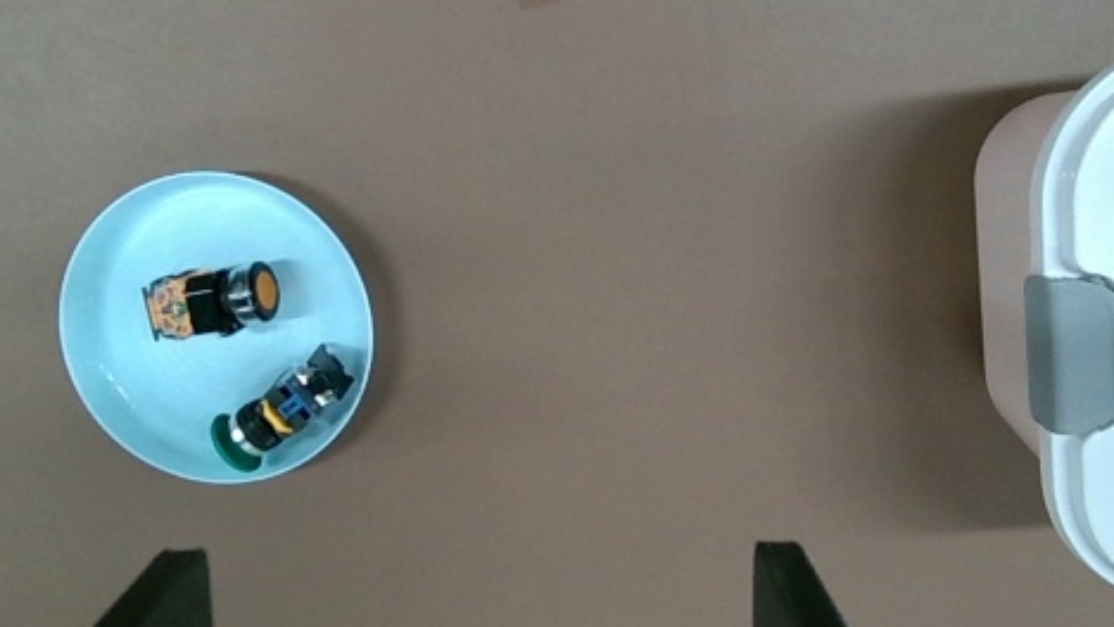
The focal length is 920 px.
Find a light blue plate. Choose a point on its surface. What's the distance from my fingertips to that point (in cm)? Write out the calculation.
Where the fingertips would meet: pixel (488, 562), depth ≈ 16.4 cm
Light blue plate: pixel (155, 395), depth ≈ 55.5 cm
Forward = object depth - fingertip depth = 55.5 - 16.4 = 39.1 cm
Right of the fingertips ≈ -22.6 cm
Down from the fingertips ≈ 4.7 cm
Straight-line distance = sqrt(forward^2 + right^2 + down^2) = sqrt(39.1^2 + (-22.6)^2 + 4.7^2) = 45.4 cm
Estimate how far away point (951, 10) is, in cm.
49.7
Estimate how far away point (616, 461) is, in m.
0.544
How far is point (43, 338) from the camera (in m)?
0.557
